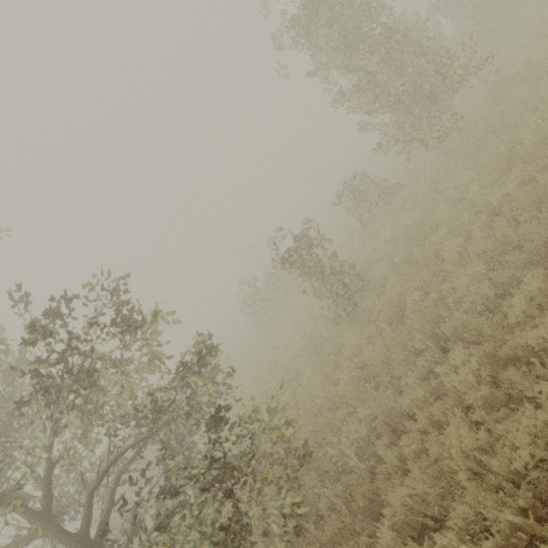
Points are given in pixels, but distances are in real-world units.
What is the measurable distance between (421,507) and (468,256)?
17.6 feet

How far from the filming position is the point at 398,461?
628 centimetres

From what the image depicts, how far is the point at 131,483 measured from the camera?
6.85 metres

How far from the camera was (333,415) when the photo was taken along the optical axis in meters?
8.94

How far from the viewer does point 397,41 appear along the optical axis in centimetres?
1214

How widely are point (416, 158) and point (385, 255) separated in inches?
214

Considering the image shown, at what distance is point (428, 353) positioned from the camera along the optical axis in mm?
7388

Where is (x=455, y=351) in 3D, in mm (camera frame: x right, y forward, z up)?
(2668, 6577, -1154)

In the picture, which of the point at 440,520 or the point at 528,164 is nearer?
the point at 440,520

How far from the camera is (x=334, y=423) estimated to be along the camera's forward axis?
27.9ft

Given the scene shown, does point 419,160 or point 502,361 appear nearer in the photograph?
point 502,361

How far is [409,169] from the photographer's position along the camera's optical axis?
16.0 metres

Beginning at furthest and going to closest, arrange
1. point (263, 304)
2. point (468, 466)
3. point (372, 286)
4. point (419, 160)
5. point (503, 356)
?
point (263, 304), point (419, 160), point (372, 286), point (503, 356), point (468, 466)

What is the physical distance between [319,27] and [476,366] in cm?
1070

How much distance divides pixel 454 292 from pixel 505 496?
423 centimetres

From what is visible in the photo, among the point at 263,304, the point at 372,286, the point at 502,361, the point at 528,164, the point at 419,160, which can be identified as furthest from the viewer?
the point at 263,304

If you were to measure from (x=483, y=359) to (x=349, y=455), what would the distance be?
2541 mm

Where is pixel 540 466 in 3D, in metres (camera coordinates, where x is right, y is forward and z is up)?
(2.68, 4.51, -1.96)

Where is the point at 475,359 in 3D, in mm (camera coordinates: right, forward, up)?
(2698, 6030, -1167)

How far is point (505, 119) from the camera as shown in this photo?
10.8m

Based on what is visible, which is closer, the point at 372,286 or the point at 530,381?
the point at 530,381

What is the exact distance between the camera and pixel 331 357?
37.0 feet
